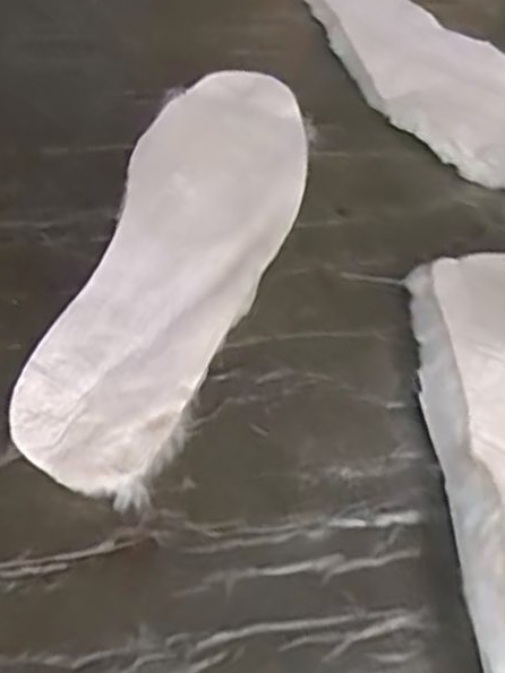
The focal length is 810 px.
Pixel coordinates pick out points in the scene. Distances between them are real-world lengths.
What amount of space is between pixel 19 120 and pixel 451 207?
0.263 m

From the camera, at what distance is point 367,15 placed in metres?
0.545

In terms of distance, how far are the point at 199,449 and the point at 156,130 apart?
0.194 meters

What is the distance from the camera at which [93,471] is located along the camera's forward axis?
32.3 centimetres

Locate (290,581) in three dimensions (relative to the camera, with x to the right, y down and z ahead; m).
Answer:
(0.014, 0.088, 0.321)

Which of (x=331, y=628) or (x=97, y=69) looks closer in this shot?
(x=331, y=628)

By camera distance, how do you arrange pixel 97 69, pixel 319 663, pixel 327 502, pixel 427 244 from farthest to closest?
pixel 97 69 > pixel 427 244 > pixel 327 502 > pixel 319 663

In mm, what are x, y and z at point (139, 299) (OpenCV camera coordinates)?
(-52, -19, 376)

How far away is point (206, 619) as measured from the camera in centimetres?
31.2

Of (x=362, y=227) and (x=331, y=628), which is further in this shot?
(x=362, y=227)

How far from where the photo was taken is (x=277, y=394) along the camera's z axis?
0.370 metres

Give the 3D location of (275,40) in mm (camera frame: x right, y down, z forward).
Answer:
(16, -209, 541)

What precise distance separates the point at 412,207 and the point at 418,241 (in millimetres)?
30

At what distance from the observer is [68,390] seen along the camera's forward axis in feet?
1.121

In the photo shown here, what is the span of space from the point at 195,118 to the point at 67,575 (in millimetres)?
260

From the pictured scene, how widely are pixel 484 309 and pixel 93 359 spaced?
17.7cm

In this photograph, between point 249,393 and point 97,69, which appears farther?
point 97,69

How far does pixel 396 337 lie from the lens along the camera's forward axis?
1.279ft

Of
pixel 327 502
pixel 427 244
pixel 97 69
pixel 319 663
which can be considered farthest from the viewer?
pixel 97 69

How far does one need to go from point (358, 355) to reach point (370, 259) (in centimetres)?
6.0

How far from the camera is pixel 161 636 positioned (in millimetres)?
308

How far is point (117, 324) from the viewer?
1.195 feet

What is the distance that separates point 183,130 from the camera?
0.454 meters
